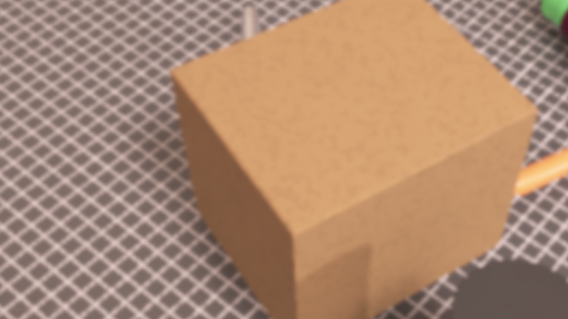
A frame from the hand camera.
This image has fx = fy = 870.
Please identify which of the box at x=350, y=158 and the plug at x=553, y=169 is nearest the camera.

box

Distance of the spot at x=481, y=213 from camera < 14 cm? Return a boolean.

false

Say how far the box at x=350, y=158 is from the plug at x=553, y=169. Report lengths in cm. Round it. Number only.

14

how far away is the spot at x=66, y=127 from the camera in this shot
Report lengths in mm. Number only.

424

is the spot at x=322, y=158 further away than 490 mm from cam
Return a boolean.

false

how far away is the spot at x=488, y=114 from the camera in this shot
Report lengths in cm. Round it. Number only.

30

